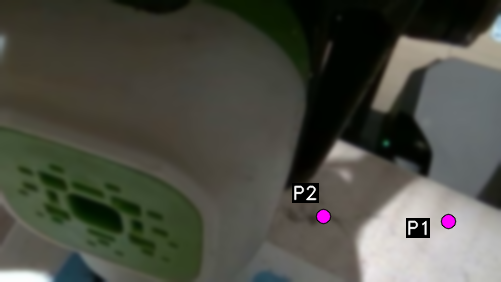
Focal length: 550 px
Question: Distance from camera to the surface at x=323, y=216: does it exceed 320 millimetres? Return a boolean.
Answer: False

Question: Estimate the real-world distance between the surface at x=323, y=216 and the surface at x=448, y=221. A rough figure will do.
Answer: ~44 millimetres.

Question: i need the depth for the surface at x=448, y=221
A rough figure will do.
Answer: ~190 millimetres.

